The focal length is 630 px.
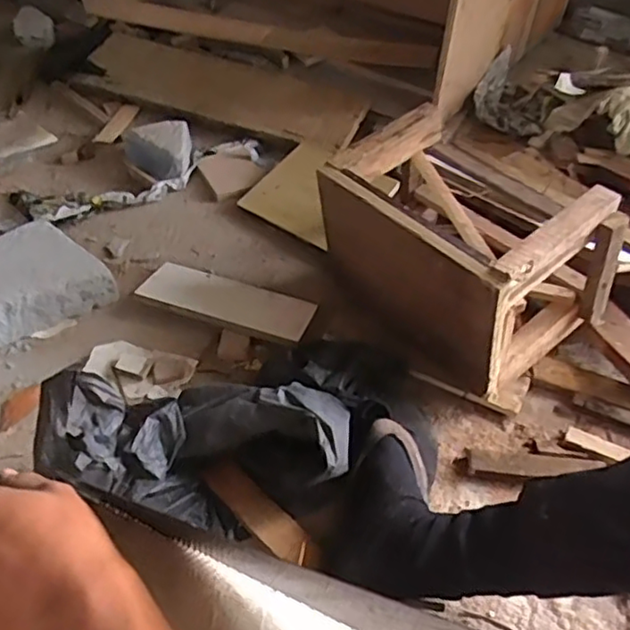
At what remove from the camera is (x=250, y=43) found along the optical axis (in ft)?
4.66

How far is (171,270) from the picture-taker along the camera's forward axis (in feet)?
3.24

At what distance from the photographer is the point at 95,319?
3.119ft

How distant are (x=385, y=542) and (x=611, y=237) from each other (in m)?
0.45

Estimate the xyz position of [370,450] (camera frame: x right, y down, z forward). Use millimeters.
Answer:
(64, 155, 728)

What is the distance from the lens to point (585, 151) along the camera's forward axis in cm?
127.4

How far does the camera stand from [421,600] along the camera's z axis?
0.61 meters

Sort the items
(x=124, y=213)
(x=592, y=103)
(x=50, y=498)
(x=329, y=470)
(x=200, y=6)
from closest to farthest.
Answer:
1. (x=50, y=498)
2. (x=329, y=470)
3. (x=124, y=213)
4. (x=592, y=103)
5. (x=200, y=6)

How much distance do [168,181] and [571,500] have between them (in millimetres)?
871

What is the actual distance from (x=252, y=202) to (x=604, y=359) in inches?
24.81

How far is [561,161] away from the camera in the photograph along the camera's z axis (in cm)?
127.9

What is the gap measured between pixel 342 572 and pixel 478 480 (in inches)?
8.66

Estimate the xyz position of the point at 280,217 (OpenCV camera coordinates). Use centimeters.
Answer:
(-6.3, -17.9, 115.2)

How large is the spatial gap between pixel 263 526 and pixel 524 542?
0.29 meters

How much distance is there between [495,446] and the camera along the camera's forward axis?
0.84 meters

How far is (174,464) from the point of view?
72.3cm

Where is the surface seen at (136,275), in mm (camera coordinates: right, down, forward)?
(-292, -65, 1024)

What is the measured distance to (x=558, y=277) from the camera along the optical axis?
0.90 m

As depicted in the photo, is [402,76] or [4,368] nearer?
[4,368]

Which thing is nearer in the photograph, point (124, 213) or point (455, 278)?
point (455, 278)

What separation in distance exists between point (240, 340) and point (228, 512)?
0.862ft

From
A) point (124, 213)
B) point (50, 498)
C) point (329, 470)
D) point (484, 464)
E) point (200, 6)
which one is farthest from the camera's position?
point (200, 6)

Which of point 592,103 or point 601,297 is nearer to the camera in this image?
point 601,297
